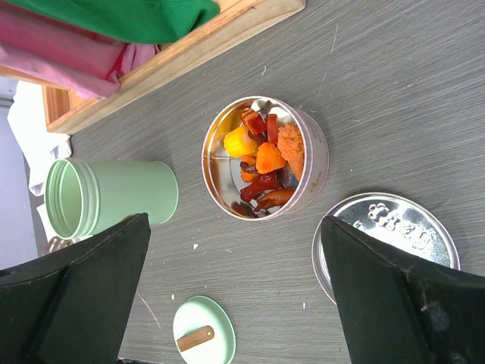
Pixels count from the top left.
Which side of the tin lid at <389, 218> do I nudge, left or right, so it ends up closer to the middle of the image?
right

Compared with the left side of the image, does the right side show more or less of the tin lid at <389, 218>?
more

